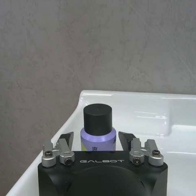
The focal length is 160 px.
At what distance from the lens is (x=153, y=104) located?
1.206 feet

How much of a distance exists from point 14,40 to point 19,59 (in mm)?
52

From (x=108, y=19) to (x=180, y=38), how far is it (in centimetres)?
15.8

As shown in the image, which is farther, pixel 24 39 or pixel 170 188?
pixel 24 39

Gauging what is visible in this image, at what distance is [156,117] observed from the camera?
13.98 inches

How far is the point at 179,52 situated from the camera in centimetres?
35.1

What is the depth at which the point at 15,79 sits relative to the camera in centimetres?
45.7

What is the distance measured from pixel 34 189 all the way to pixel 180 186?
226mm

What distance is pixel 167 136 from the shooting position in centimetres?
33.6

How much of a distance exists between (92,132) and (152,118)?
0.712ft

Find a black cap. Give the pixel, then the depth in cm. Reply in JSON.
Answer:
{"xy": [98, 119], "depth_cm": 17.3}

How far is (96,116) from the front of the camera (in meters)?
0.172

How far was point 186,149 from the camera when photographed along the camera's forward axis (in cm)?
30.0

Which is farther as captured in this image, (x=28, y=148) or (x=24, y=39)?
(x=28, y=148)

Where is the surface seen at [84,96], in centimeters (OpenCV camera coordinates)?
(-3.5, -0.2, 39.5)

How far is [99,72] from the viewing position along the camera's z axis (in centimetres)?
40.1

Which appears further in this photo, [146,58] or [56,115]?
[56,115]

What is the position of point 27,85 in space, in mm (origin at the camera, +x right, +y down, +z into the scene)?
(-206, -38, 455)
